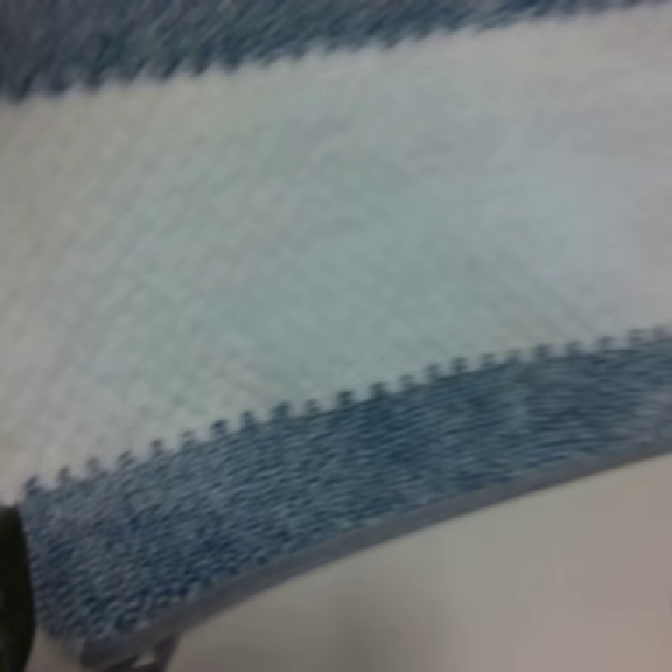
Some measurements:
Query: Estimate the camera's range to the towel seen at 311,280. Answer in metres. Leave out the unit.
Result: 0.221
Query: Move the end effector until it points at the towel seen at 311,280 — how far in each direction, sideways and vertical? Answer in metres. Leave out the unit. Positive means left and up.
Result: 0.007, 0.002
